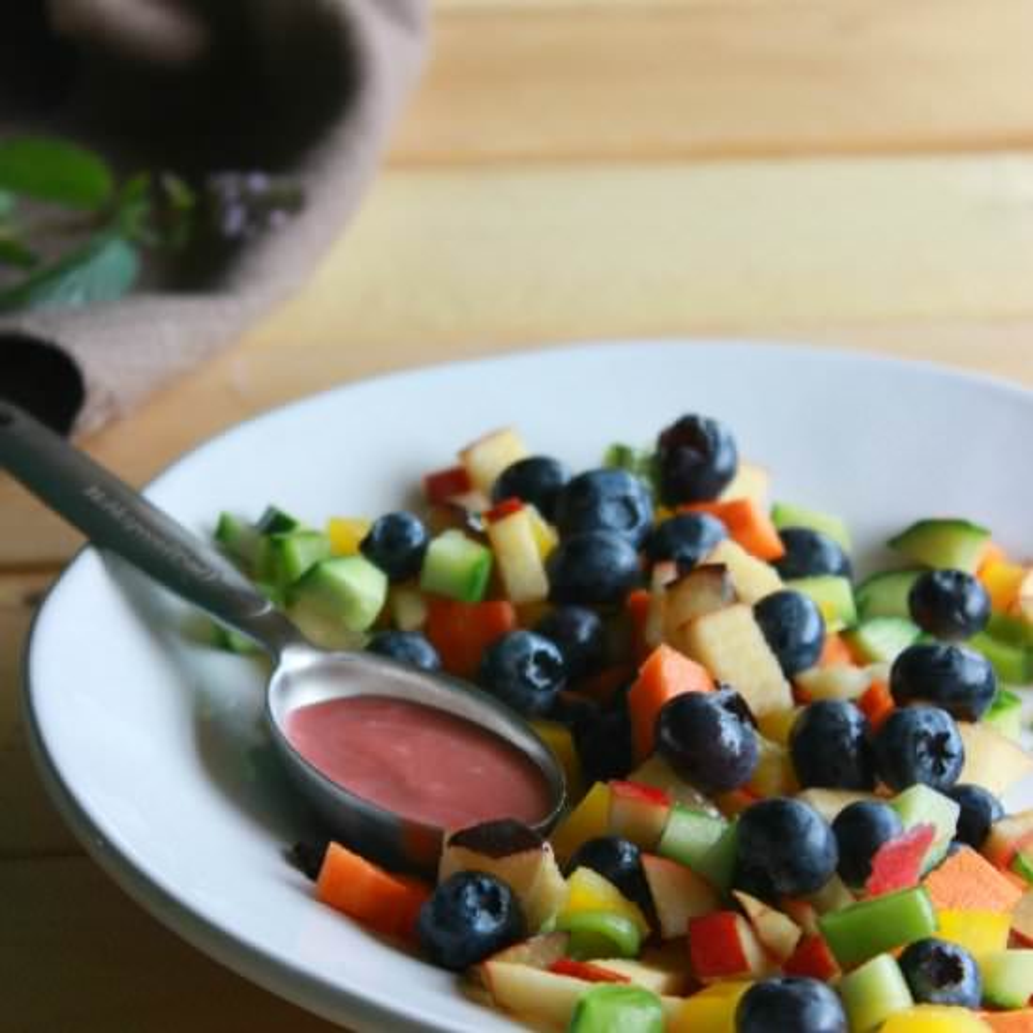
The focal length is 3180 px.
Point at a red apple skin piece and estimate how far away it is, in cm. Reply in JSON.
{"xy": [724, 947], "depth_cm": 40.8}
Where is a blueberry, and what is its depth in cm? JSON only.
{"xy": [468, 919], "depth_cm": 41.1}
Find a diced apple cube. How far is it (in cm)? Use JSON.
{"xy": [739, 658], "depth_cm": 46.8}
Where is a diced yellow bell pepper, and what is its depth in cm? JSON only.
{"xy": [600, 898], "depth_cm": 42.0}
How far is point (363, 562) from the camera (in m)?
0.493
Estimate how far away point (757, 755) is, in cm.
44.8
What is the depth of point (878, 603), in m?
0.515
